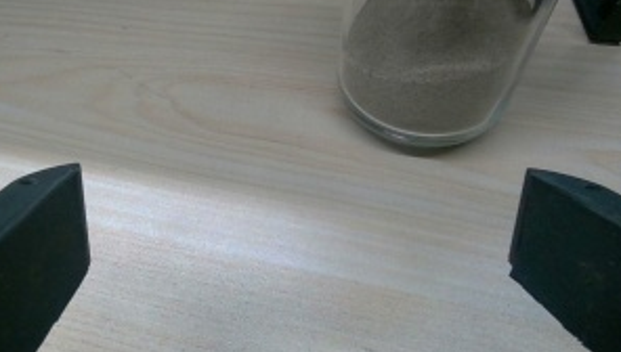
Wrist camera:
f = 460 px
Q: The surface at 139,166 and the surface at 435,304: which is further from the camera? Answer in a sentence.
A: When the surface at 139,166 and the surface at 435,304 are compared by camera distance, the farther is the surface at 139,166.
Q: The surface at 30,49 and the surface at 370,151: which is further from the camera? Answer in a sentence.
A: When the surface at 30,49 and the surface at 370,151 are compared by camera distance, the farther is the surface at 30,49.
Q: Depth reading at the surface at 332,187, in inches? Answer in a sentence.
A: Relative to the camera, the surface at 332,187 sits at a depth of 8.6 inches.
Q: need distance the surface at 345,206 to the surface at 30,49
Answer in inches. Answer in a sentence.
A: From the surface at 345,206 to the surface at 30,49 it is 9.1 inches.
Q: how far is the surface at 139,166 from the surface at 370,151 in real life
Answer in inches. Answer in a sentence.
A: The distance separating the surface at 370,151 and the surface at 139,166 is roughly 4.6 inches.
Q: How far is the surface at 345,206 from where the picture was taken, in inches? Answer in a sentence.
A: The photo places the surface at 345,206 at a depth of 8.3 inches.
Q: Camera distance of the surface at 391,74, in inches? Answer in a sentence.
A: Judging by eye, the surface at 391,74 is 8.2 inches from the camera.
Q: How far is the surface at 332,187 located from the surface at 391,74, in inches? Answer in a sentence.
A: The distance from the surface at 332,187 to the surface at 391,74 is 2.3 inches.
